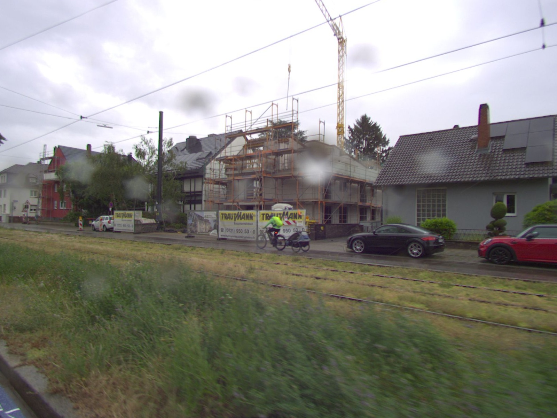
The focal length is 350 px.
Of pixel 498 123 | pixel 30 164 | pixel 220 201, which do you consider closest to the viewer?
pixel 498 123

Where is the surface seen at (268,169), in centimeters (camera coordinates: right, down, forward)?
(-91, -331, 3030)

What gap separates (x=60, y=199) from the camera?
147 feet

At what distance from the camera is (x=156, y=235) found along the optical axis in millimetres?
27143

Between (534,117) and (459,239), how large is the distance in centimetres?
1188

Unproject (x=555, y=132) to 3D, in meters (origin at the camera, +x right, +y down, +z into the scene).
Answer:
(16.09, -4.34, 21.19)

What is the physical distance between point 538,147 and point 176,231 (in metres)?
27.9

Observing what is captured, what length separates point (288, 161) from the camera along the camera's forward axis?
33.9 m

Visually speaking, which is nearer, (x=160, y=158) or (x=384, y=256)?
(x=384, y=256)

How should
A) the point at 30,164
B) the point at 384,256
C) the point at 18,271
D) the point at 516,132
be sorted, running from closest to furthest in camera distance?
the point at 18,271 < the point at 384,256 < the point at 516,132 < the point at 30,164

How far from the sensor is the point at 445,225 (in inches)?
707

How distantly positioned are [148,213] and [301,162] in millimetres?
18724

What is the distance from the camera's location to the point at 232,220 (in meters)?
22.0

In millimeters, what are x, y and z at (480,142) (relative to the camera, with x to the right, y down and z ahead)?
(12801, -4085, 22809)

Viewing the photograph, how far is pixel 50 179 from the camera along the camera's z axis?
52.7m

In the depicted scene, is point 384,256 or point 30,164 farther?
point 30,164

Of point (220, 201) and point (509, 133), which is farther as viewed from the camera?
point (220, 201)

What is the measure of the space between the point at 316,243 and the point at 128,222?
20528 millimetres

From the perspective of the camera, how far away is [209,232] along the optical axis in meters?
23.4

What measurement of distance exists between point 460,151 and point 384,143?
45779 mm

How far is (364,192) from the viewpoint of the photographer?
124 ft

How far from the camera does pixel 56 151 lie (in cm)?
5477

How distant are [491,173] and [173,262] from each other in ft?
60.7
